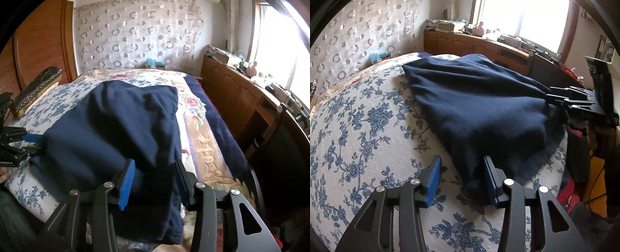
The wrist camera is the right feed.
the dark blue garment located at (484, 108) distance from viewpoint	14.0 centimeters
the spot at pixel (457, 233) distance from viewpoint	8.5 centimeters
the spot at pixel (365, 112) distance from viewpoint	16.2 centimeters
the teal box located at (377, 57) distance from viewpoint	116.3 centimeters
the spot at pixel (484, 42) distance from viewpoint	106.4 centimeters
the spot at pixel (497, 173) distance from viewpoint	8.6 centimeters
